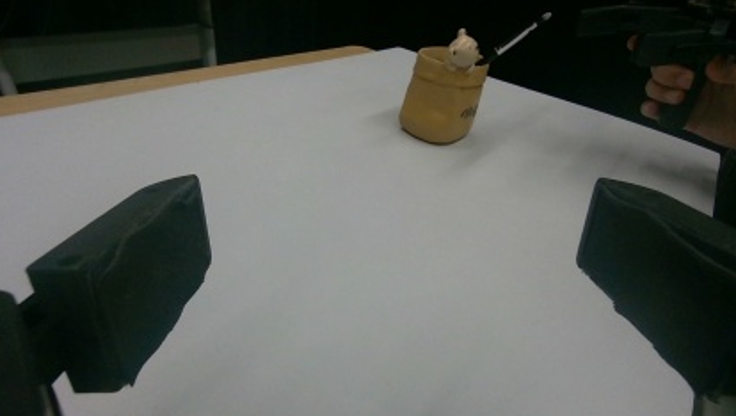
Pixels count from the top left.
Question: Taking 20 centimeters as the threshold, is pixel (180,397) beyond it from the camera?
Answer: No

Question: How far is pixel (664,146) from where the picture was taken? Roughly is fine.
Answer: 48 centimeters

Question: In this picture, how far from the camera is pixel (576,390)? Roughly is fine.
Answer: 18 centimeters

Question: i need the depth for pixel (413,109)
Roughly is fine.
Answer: 38 centimeters

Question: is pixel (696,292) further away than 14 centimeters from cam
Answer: No

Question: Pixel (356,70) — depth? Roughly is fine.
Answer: 57 centimeters

